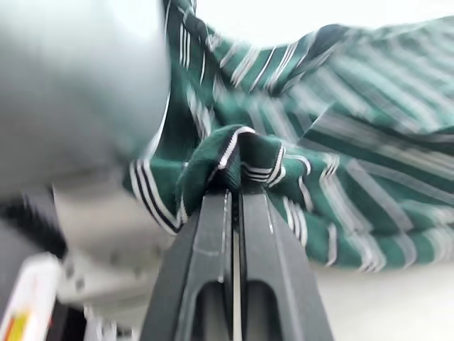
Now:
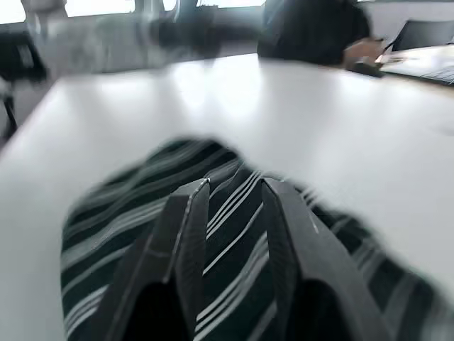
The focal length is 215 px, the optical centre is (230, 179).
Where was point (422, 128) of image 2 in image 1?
out of view
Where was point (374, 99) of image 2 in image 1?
out of view
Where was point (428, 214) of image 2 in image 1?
out of view
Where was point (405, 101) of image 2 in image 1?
out of view
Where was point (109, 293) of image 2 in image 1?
on the gripper
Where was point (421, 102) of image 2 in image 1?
out of view
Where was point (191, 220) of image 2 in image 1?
on the gripper
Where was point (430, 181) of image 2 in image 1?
out of view
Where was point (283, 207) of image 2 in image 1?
on the gripper
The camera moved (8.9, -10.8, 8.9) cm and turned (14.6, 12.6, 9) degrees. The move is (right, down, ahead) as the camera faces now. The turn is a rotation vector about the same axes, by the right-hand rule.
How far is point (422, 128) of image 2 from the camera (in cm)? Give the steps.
Match in image 1: out of view, so can't triangulate
Depth by eye ≈ 32.0 cm
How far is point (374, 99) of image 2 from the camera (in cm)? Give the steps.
Match in image 1: out of view, so can't triangulate
Depth by eye ≈ 42.8 cm
